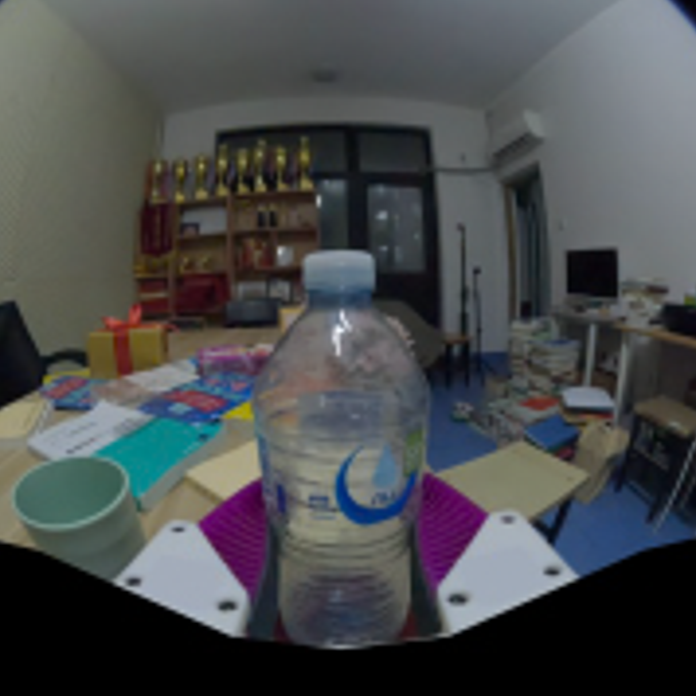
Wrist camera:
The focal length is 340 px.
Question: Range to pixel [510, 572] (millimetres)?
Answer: 66mm.

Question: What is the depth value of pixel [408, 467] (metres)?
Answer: 0.098m.

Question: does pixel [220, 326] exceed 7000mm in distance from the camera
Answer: No.

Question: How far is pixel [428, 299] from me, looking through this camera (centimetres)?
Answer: 365.9cm.

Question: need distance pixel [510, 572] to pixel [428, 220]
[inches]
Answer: 149.6in.

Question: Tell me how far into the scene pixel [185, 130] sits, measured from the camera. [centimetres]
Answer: 290.3cm.

